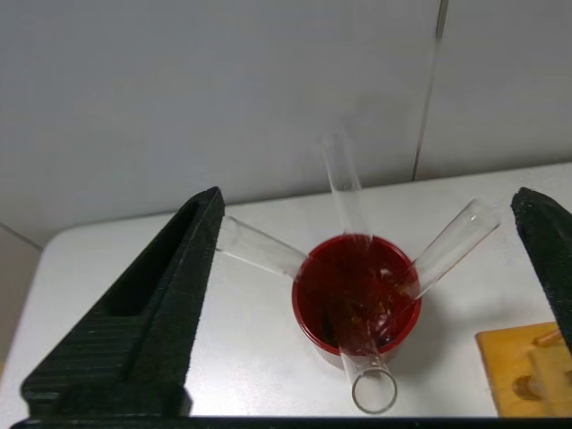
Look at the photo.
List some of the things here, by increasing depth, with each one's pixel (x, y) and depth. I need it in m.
- red cup: [381, 254]; 0.266 m
- clear test tube: [477, 220]; 0.362 m
- clear test tube: [344, 179]; 0.390 m

